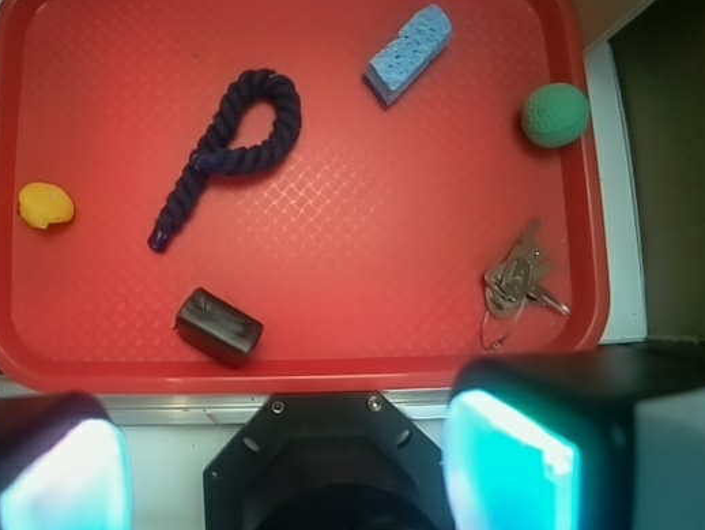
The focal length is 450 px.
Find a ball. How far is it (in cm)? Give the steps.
Pixel: (554, 116)
Endpoints: (521, 116), (588, 116)
Size in pixels = 588 - 521 = 67 px
Physical size ≈ 4.0 cm
Distance = focal length × physical size / size in pixels = 450 × 4.0 / 67 = 26.9 cm
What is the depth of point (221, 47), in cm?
30.3
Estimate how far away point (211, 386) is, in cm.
27.2
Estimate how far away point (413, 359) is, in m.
0.288
